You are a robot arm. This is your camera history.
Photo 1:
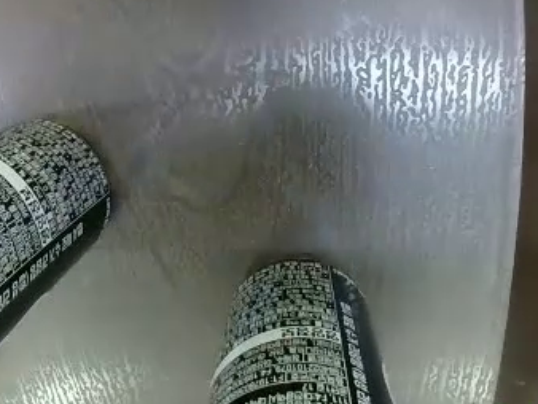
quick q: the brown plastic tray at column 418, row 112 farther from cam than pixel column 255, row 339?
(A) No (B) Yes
B
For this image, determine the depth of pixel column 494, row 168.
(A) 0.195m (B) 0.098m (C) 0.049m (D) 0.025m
A
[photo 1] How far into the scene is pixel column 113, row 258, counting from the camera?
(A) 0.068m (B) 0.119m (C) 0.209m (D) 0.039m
C
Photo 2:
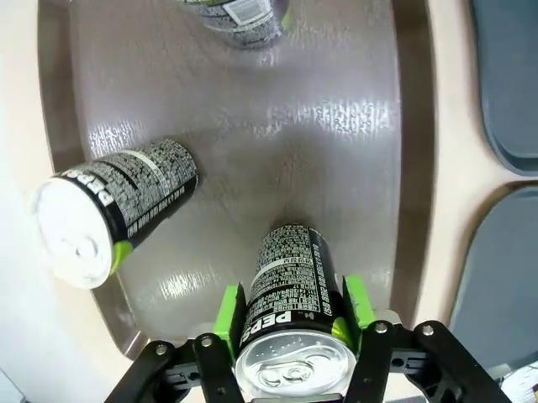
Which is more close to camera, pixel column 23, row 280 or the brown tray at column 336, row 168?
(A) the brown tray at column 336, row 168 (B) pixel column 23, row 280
A
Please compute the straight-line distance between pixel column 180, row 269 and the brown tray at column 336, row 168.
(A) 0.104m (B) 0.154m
B
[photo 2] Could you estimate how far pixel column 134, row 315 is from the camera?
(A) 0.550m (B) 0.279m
B
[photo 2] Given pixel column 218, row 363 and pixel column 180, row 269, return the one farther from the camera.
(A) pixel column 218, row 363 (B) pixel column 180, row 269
B
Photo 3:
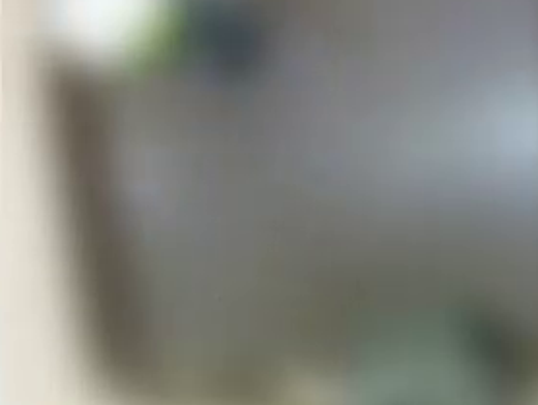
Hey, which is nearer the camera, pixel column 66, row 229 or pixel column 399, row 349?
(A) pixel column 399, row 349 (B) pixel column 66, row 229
A
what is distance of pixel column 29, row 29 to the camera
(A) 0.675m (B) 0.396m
B
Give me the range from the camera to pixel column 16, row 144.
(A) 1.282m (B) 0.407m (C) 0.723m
B
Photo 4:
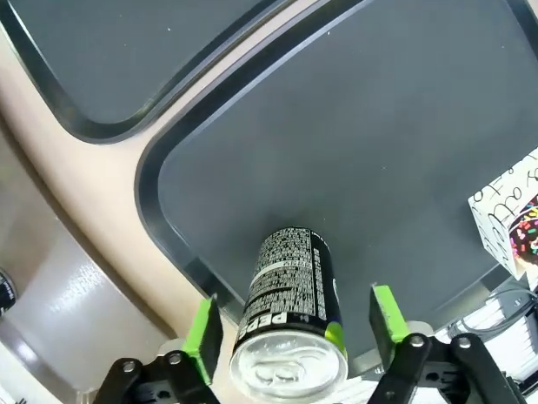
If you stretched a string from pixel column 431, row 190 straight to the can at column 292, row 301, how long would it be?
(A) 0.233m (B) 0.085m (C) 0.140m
C
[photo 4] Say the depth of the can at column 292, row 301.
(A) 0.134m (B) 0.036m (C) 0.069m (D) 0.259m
A
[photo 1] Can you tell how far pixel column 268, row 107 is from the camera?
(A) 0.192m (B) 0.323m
A
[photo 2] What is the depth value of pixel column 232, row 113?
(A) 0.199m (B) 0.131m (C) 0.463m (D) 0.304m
A
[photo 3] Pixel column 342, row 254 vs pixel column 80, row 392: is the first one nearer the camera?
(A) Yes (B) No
A
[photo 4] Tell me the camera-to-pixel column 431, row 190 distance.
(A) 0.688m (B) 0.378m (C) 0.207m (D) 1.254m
C
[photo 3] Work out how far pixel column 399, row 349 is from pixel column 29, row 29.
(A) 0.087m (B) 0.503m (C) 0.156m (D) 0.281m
D
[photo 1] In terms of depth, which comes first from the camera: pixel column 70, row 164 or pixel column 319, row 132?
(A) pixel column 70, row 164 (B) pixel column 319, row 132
A
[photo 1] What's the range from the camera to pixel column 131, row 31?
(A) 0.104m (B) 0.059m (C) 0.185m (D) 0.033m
C
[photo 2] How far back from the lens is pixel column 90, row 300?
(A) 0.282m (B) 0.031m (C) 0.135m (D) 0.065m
A
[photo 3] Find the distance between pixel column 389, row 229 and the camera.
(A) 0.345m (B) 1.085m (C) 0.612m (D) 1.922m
A
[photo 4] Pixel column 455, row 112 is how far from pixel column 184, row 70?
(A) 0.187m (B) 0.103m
A
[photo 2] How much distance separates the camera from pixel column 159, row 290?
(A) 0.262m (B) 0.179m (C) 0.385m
A
